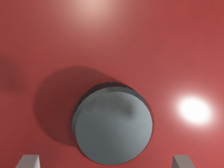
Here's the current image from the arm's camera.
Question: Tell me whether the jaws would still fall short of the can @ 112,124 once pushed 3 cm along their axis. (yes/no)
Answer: Yes

